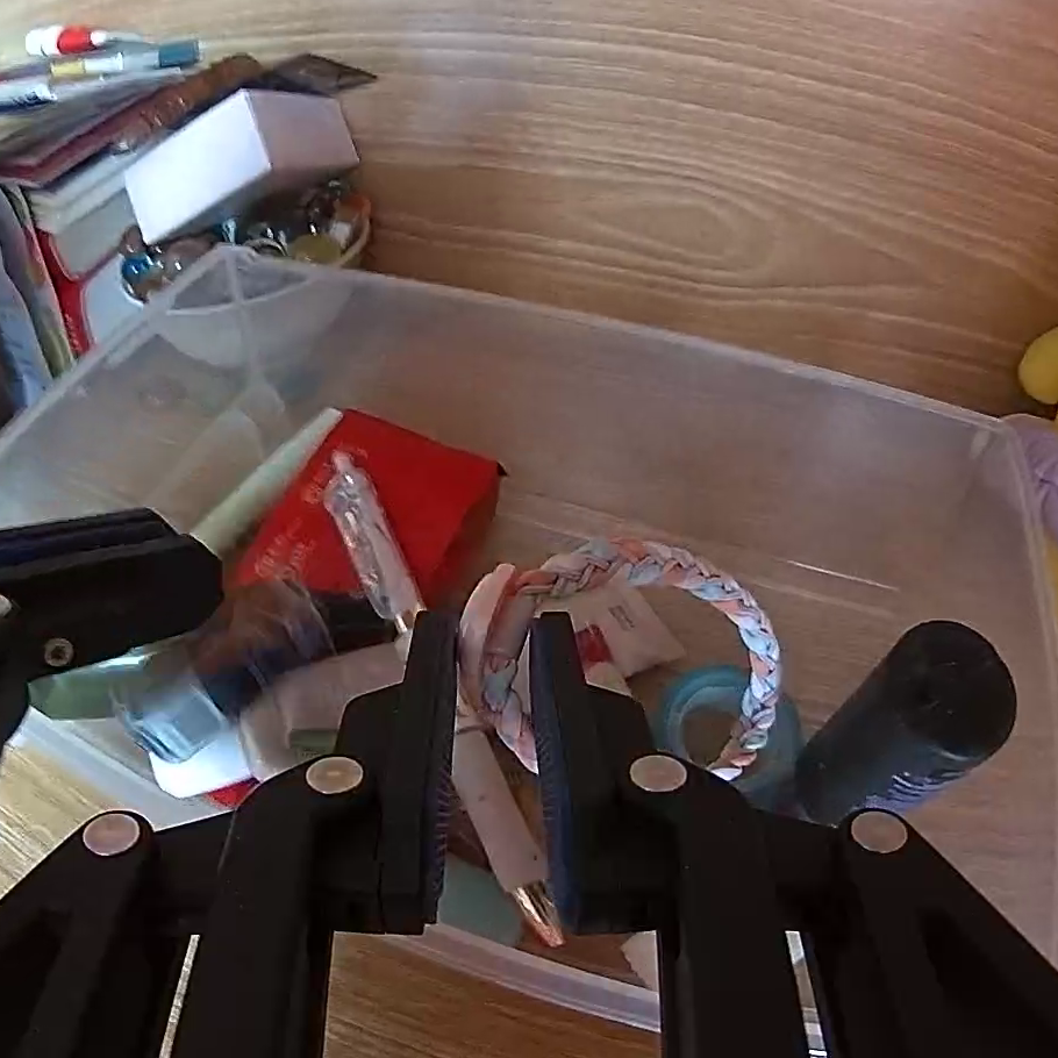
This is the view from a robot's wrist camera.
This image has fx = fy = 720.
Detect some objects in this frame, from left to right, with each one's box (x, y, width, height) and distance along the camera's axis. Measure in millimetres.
white box: [127, 90, 232, 153]; 233 mm
red box: [234, 410, 268, 196]; 207 mm
white pen: [323, 451, 242, 495]; 139 mm
blue tape roll: [653, 664, 150, 131]; 167 mm
black cylindrical bottle: [794, 621, 222, 204]; 90 mm

